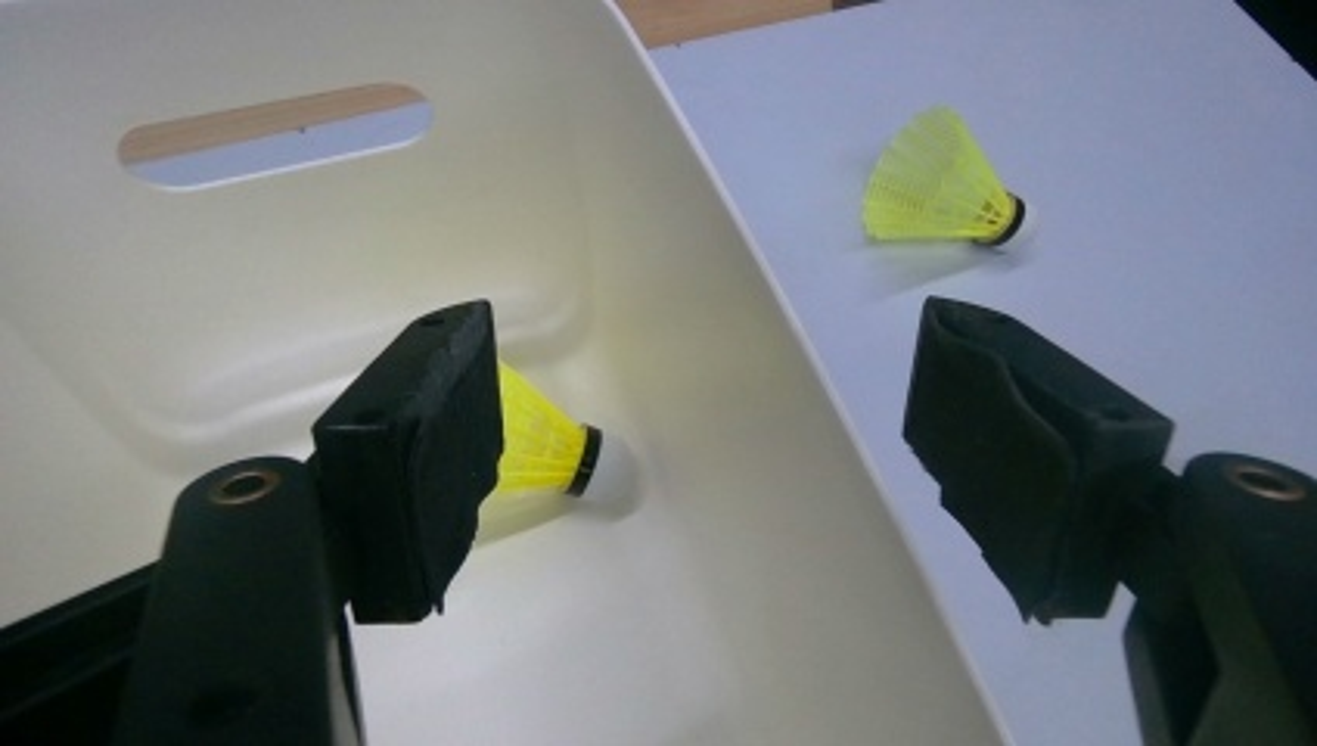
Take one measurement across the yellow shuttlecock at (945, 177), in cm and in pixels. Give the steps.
True size ≈ 5.7 cm
Opposite edges: (942, 238), (949, 111)
Size in pixels = √((949 − 942)² + (238 − 111)²) = 127 px
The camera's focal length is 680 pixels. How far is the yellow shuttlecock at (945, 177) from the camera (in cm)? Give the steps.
Depth = focal length × true size / size in pixels = 680 × 5.7 / 127 = 30.5 cm
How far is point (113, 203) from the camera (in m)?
0.189
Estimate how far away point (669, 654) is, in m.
0.241
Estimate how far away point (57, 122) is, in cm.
16.6
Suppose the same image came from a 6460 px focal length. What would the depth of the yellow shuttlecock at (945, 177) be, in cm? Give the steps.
Depth = focal length × true size / size in pixels = 6460 × 5.7 / 127 = 289.9 cm
